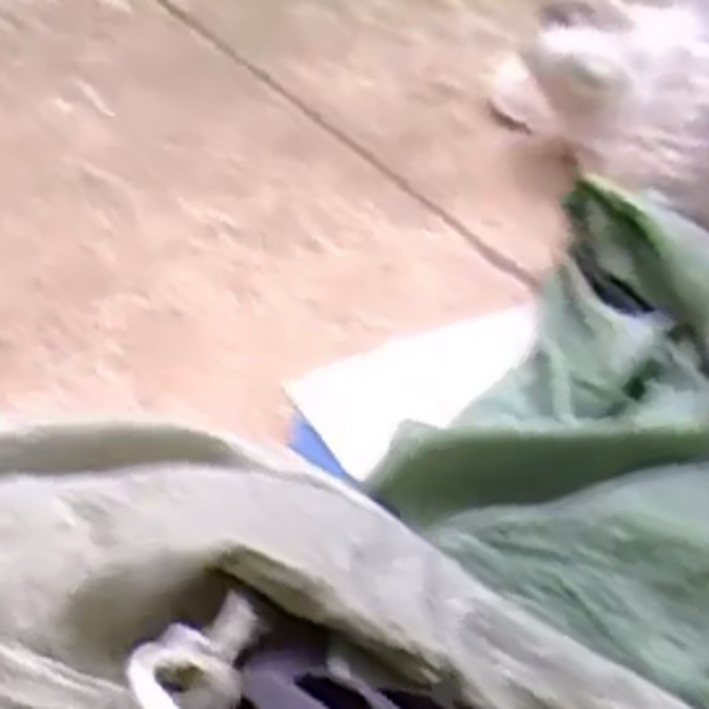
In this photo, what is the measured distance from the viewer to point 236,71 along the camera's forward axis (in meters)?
2.103

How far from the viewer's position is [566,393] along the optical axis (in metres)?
1.445

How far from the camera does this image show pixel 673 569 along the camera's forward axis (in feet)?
4.169

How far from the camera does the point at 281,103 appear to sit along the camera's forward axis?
2.043m

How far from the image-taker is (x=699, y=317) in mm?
1527

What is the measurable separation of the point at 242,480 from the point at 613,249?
0.684 m

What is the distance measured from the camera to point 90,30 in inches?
85.25

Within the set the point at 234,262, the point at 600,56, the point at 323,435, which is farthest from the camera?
the point at 600,56

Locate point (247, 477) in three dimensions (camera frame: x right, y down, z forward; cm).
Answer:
(-7.7, 8.8, 106.9)

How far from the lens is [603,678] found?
1.073m

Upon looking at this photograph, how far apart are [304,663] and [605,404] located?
564 millimetres

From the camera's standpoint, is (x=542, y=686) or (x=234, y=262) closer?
(x=542, y=686)

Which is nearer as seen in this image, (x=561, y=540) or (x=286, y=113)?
(x=561, y=540)

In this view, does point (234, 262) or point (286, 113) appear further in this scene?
point (286, 113)

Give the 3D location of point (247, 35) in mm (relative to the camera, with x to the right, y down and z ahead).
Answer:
(-156, -462, 2180)

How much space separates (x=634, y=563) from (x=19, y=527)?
543 millimetres

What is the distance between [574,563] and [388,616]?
29.3cm

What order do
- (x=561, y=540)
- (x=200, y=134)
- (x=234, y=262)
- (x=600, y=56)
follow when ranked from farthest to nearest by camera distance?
(x=200, y=134) → (x=600, y=56) → (x=234, y=262) → (x=561, y=540)

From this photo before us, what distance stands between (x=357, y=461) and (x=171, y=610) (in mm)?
481

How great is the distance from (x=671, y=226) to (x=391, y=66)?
654 mm

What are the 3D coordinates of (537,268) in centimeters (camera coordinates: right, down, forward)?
(21.2, -9.9, 173.8)

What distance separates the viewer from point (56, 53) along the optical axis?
211.8 cm

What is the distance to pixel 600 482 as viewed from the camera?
4.397 ft
